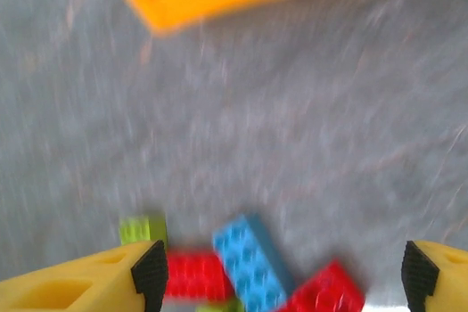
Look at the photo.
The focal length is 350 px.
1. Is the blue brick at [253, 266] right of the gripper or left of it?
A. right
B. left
B
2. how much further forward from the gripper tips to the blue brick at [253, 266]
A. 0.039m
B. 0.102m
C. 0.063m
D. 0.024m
B
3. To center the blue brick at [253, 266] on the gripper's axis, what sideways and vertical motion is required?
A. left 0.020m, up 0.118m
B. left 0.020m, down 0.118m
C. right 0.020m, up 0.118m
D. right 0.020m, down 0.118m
B
